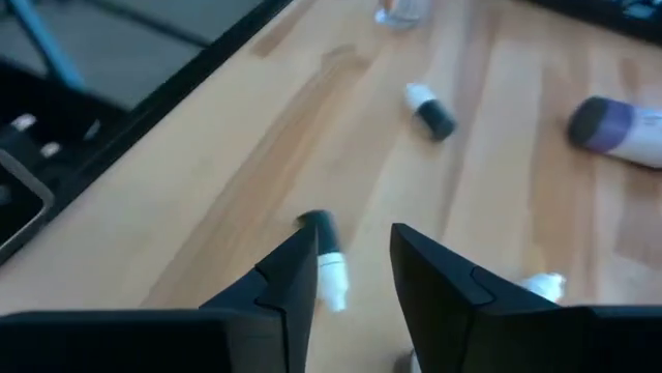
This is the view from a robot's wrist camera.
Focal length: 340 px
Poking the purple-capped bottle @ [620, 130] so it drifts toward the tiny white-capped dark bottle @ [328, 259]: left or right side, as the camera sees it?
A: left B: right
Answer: B
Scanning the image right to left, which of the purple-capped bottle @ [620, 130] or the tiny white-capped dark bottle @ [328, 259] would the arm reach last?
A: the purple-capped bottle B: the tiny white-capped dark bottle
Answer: B
